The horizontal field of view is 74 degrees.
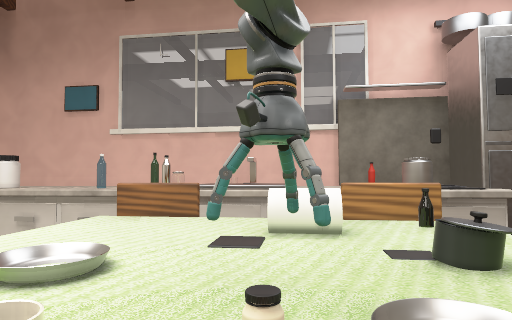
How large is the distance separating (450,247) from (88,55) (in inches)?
163.28

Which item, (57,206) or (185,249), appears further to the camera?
(57,206)

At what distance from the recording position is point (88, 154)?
3855 millimetres

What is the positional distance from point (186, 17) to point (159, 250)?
3.333 meters

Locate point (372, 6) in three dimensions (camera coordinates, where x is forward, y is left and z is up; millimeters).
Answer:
(3499, -1199, 1580)

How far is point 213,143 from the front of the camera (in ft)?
12.021

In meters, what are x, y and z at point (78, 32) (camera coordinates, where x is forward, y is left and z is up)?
(3.937, 2.056, 1.477)

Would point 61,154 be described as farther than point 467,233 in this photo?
Yes

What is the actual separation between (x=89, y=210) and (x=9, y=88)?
7.665 feet

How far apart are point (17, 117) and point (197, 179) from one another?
2309mm

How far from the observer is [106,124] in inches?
151.22

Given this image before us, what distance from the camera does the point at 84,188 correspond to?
2.949 meters

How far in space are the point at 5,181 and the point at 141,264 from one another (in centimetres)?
292.8

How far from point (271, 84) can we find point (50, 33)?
451.9 cm

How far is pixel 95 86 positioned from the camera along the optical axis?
3.838 m

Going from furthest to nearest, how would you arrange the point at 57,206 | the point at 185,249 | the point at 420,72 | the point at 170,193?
1. the point at 420,72
2. the point at 57,206
3. the point at 170,193
4. the point at 185,249

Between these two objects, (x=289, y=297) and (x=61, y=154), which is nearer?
(x=289, y=297)

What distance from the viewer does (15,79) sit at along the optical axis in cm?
402.2

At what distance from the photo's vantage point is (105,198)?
110.64 inches

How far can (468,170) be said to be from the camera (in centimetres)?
281.9

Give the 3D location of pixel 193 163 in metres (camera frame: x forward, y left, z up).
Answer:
(3.685, 0.678, -0.038)

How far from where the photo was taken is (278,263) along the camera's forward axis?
2.890ft

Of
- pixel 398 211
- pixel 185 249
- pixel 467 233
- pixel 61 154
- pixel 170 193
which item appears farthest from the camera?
pixel 61 154
